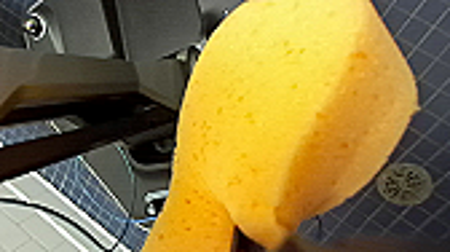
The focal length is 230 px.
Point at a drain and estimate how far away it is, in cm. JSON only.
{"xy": [403, 183], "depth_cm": 64.1}
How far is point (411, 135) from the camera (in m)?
0.60
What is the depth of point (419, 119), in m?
0.59
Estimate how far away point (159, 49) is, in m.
0.45
